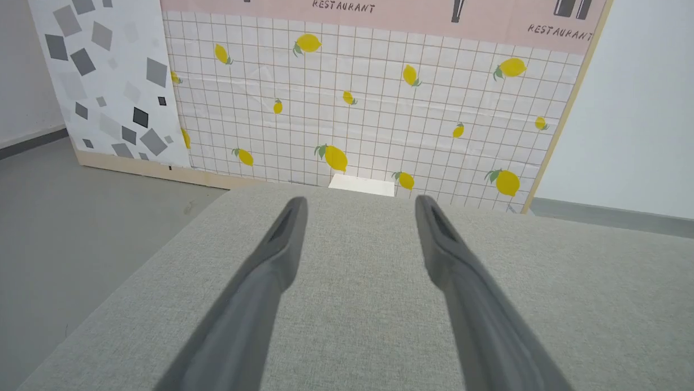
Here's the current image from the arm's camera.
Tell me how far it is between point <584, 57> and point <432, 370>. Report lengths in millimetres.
935 mm.
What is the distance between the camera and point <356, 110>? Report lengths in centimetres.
89.7 cm.
